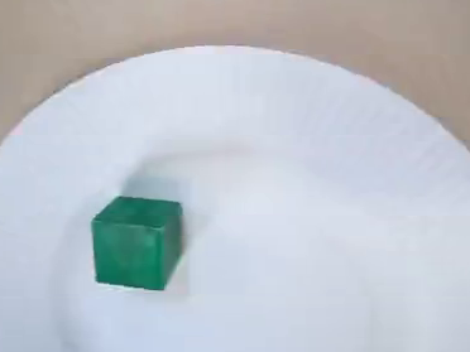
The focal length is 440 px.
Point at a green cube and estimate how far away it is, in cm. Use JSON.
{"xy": [137, 241], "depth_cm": 12.2}
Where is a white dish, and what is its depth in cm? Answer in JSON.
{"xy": [377, 201], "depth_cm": 13.3}
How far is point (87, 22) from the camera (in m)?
0.126
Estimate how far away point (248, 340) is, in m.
0.164
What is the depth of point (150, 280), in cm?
12.6
